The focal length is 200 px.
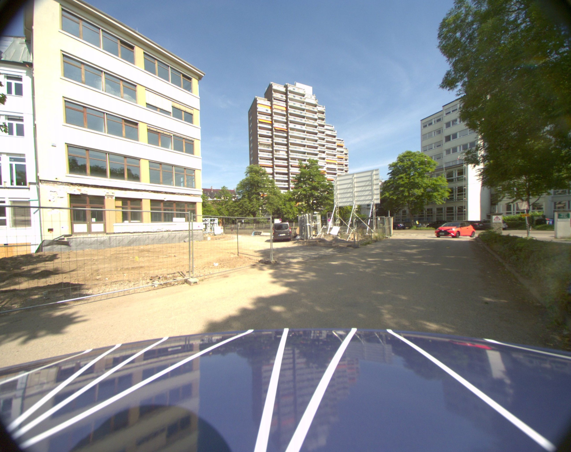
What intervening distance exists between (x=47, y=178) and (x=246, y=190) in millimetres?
24443

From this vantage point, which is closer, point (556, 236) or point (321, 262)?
point (321, 262)

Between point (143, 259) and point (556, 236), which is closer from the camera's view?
point (143, 259)

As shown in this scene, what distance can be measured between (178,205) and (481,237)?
30.7 m

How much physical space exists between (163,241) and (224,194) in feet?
80.3

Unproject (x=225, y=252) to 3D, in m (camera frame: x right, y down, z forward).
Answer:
(-4.05, 1.63, 13.37)

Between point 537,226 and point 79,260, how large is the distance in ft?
154

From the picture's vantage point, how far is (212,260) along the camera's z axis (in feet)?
32.3

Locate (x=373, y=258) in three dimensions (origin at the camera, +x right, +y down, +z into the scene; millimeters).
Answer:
(4257, 1453, 9823)

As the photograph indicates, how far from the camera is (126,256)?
38.0 feet

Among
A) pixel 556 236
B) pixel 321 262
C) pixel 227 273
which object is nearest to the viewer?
pixel 227 273

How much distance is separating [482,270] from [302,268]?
5.96 metres

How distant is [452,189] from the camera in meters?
38.0

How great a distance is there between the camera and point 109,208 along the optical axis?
18939mm

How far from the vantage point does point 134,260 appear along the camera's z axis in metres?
10.4

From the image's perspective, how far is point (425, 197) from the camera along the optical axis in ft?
120

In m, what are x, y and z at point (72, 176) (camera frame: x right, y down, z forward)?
(-18.15, -4.39, 16.99)

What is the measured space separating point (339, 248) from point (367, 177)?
11.3 m

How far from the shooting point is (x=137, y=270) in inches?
305

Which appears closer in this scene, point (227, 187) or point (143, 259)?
point (143, 259)

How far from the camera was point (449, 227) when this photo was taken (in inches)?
706

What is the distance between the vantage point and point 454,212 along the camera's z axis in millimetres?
38401

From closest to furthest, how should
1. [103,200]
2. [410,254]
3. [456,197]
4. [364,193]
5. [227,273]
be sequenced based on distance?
[227,273] < [410,254] < [364,193] < [103,200] < [456,197]
